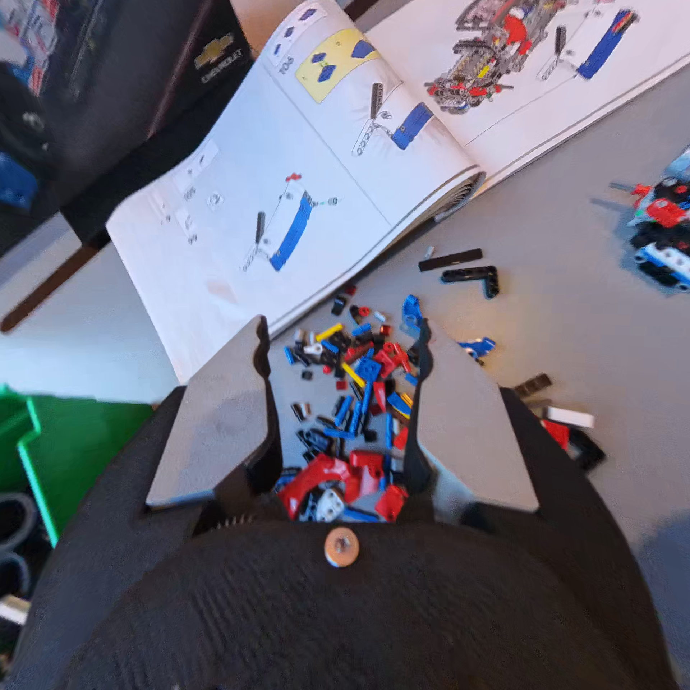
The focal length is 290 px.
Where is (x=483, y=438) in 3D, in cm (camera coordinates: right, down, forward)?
(3.5, 2.4, 7.4)

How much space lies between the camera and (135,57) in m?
0.242

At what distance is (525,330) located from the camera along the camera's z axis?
21.3 cm

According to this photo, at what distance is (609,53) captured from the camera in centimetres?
23.0

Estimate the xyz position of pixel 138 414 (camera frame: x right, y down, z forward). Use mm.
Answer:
(-164, 55, 231)

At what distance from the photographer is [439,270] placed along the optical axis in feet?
0.755

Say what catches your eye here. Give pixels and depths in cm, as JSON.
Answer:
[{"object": "green bin", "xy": [56, 440], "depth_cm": 16.1}, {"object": "black L-shaped beam", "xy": [474, 278], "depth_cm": 21.9}, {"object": "open instruction booklet", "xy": [299, 168], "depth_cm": 23.0}]

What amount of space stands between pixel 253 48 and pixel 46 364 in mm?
369

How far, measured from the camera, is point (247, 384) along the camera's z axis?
9.1 centimetres

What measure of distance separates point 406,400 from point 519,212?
0.563 feet

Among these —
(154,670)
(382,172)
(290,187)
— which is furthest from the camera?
(290,187)

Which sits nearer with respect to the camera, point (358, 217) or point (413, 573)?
point (413, 573)

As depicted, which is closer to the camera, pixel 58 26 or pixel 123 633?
pixel 123 633

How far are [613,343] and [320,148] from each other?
25.6 cm

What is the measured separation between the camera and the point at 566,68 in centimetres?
23.4

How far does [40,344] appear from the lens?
279mm

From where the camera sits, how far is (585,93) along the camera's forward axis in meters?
0.228

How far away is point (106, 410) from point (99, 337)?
0.344 feet
